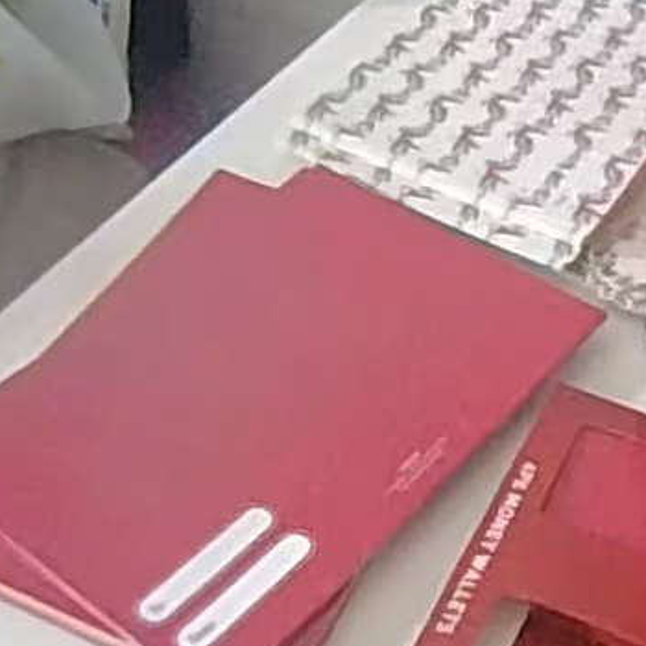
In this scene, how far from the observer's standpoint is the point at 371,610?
0.468 metres

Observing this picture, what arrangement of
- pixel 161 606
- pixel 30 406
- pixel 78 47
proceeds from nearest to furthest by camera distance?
pixel 161 606 < pixel 30 406 < pixel 78 47

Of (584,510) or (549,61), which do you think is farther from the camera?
(549,61)

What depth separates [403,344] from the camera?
567 mm

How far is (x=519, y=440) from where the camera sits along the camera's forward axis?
1.729ft

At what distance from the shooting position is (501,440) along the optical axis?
526 mm

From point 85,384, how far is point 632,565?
23.9 cm

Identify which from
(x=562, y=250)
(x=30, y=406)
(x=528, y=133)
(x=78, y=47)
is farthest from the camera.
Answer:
(x=78, y=47)

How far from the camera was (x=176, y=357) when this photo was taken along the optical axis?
1.830ft

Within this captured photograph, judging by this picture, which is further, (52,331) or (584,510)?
(52,331)

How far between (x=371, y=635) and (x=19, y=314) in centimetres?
23.7

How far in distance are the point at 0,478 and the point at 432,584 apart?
17.3 centimetres

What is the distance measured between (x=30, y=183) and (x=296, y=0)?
335 millimetres

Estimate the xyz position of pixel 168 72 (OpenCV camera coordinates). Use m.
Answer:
(-0.127, -0.207, 1.045)

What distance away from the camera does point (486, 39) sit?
2.482 feet

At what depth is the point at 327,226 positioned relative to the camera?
24.67 inches

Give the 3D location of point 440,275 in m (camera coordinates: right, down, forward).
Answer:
(0.056, -0.023, 0.603)

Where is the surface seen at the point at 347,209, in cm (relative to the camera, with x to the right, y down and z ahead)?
(1.3, -5.8, 63.8)

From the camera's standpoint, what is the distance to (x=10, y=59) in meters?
0.823

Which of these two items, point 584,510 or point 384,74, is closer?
point 584,510

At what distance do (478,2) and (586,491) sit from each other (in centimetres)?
38.6

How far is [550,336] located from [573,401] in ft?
0.127

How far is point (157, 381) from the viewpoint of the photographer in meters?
0.548
